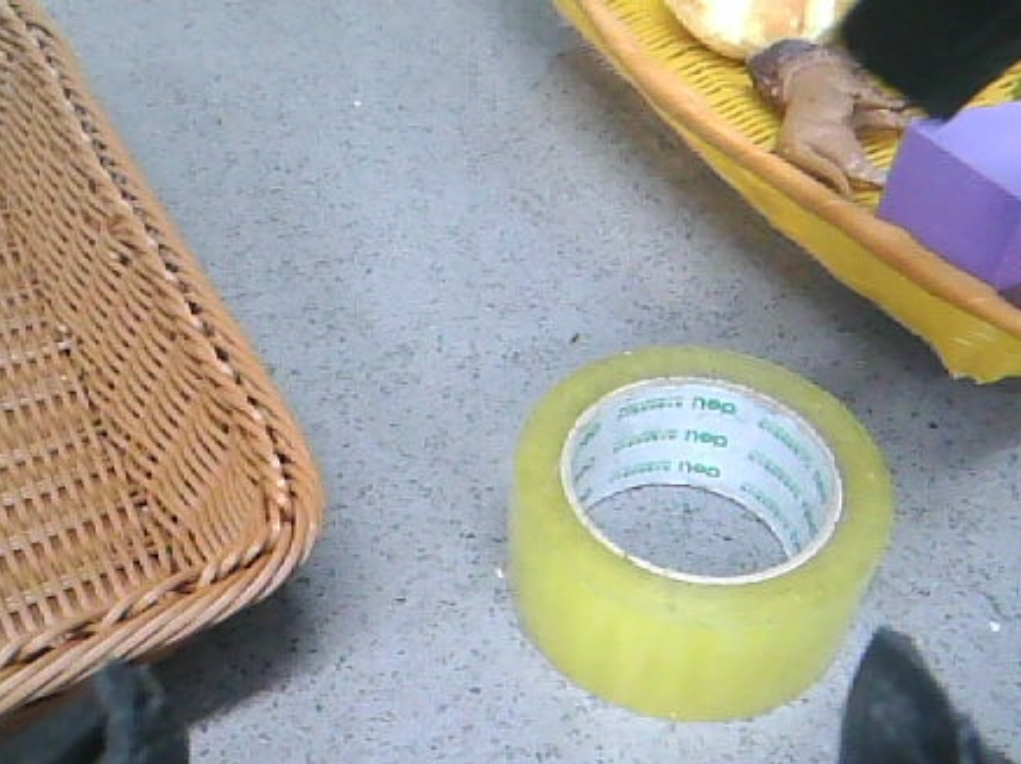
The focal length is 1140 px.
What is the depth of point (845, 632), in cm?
33.4
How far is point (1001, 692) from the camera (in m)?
0.344
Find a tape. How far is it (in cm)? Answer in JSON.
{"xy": [665, 641], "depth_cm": 30.7}
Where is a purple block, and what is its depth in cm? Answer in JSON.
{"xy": [1001, 187], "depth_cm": 38.2}
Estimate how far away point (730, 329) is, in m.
0.447
